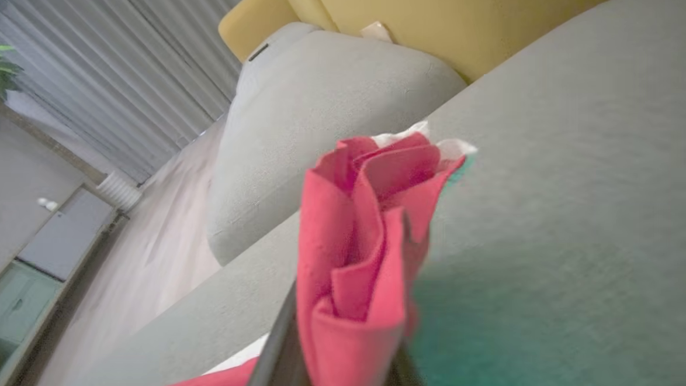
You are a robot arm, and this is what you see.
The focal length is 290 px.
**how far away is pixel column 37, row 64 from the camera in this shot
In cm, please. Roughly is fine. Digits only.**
278

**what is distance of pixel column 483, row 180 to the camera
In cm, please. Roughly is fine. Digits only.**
20

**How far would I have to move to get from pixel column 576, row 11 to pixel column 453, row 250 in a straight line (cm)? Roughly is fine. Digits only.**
42

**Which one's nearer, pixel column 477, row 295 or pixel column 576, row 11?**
pixel column 477, row 295

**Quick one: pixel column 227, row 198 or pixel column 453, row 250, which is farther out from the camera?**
pixel column 227, row 198

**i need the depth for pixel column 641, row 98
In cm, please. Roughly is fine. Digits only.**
18

